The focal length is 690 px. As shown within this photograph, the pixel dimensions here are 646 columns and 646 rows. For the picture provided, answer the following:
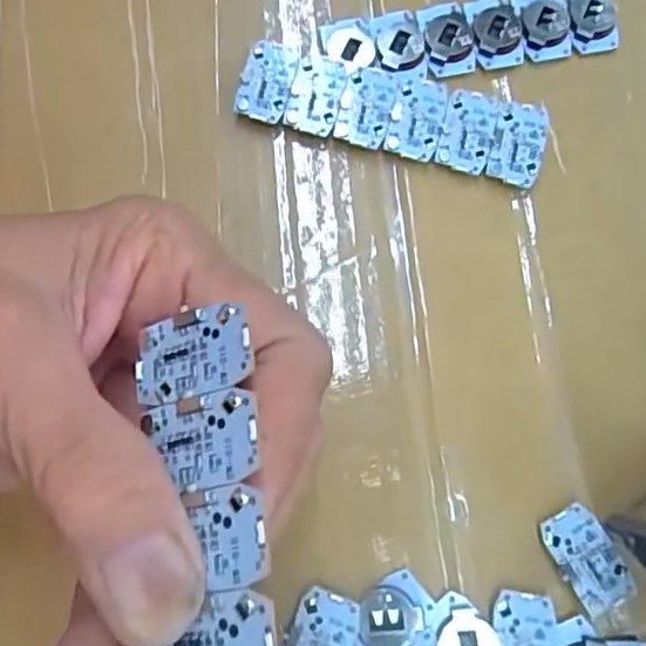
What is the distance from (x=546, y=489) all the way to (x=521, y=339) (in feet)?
0.160

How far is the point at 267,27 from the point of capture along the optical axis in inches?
10.04

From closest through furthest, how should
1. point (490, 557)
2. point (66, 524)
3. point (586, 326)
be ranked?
point (66, 524) < point (490, 557) < point (586, 326)

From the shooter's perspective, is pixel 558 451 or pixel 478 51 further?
pixel 478 51

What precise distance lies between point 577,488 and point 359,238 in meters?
0.107

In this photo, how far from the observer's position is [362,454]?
218 mm

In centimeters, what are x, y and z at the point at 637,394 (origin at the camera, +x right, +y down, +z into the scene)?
(10.3, 2.3, 23.0)

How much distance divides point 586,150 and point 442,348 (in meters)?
0.090

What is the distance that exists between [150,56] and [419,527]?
0.614ft

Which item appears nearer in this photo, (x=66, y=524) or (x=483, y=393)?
(x=66, y=524)

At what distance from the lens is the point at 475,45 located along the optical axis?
0.824 feet

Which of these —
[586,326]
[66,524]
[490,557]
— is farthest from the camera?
[586,326]

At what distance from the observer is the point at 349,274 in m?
0.235

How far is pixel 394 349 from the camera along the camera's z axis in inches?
9.02

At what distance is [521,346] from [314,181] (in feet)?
0.295

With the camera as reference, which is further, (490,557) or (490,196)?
(490,196)

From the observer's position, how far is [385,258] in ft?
0.776

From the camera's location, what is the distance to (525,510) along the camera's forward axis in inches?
8.67

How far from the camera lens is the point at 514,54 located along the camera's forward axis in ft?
0.831

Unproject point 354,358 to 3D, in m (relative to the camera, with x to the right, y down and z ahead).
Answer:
(0.010, 0.011, 0.227)

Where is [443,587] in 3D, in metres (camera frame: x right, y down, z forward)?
(0.036, 0.079, 0.209)

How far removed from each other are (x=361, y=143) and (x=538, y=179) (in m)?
0.062

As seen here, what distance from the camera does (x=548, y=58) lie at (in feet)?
0.837
